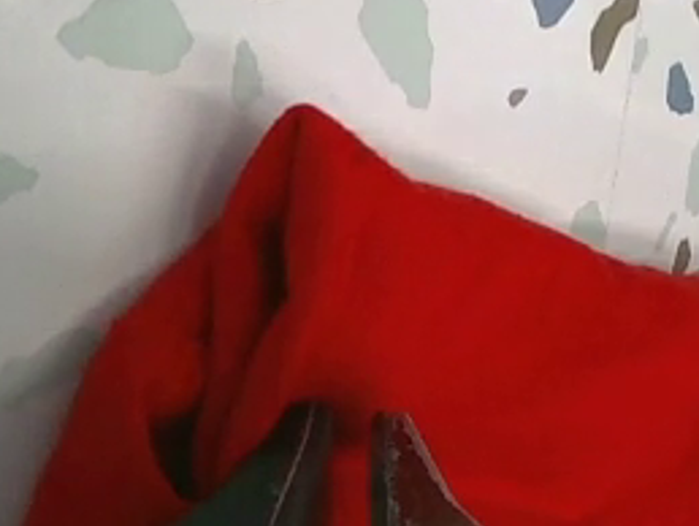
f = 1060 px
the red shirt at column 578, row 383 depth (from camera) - 20.2 cm
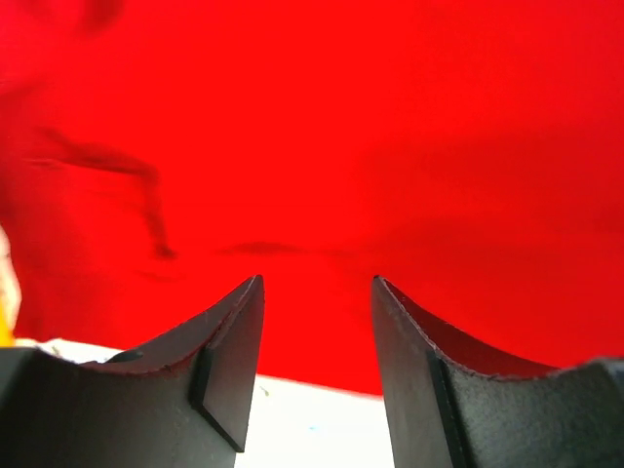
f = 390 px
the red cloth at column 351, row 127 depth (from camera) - 23.4 cm
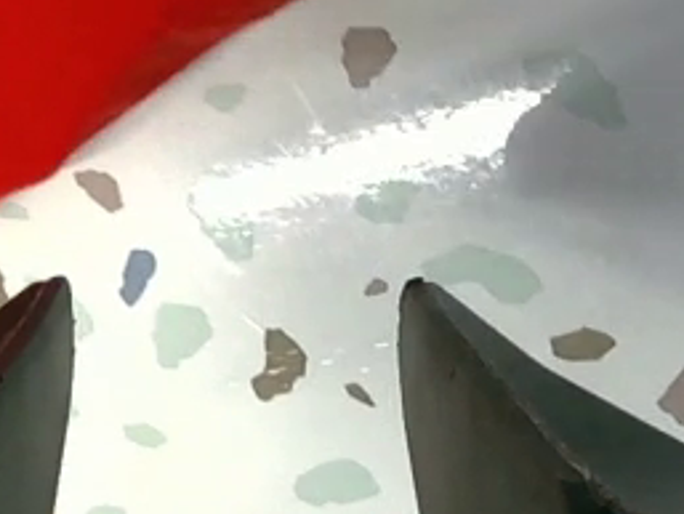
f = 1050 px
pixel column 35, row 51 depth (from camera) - 18.6 cm
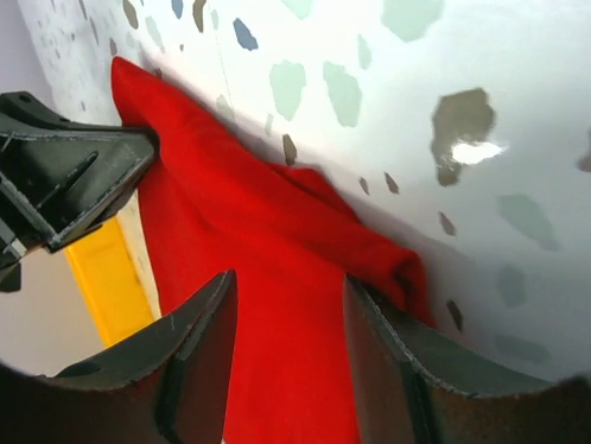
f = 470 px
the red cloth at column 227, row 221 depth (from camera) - 19.5 cm
